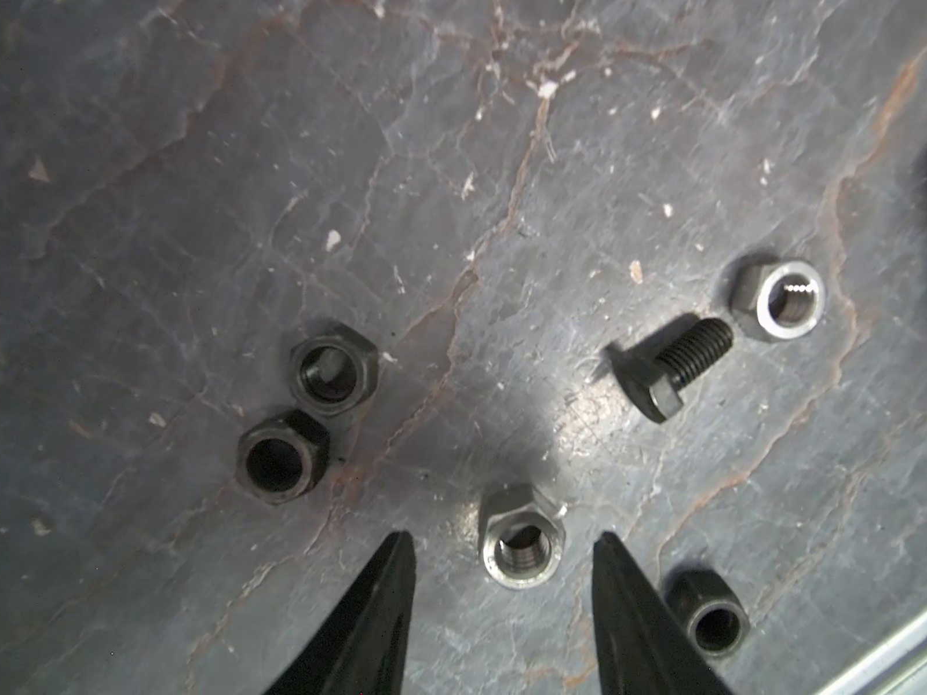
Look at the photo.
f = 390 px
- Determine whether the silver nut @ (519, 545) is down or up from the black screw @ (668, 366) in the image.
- down
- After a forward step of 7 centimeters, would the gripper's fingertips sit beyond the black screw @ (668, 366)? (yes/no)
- yes
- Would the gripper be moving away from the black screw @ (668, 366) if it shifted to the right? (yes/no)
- no
